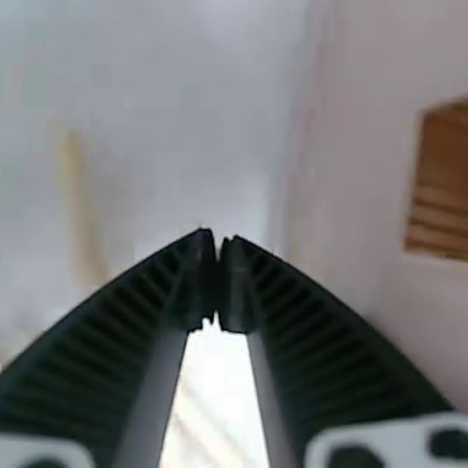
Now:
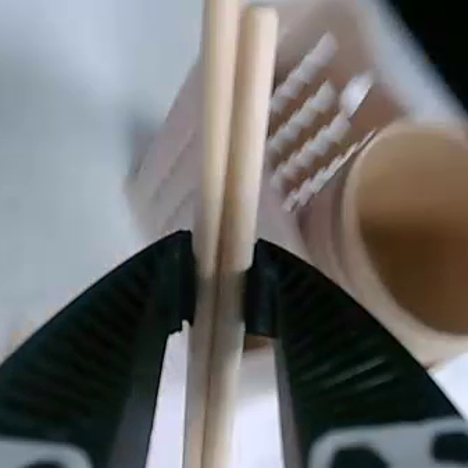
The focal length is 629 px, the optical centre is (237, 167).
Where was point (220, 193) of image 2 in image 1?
moved
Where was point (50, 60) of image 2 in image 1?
out of view
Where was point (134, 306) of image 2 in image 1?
on the gripper
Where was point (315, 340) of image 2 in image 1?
on the gripper
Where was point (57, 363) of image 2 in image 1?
on the gripper
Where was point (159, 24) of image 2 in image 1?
out of view
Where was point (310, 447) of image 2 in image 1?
on the gripper
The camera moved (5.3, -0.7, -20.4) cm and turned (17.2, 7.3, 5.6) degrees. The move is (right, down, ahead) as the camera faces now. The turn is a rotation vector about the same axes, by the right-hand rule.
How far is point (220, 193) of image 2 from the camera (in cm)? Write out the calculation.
Same point in image 1: it moved, so can't triangulate
Depth ≈ 13.4 cm
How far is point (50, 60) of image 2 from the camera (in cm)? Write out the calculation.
Same point in image 1: out of view, so can't triangulate
Depth ≈ 38.8 cm
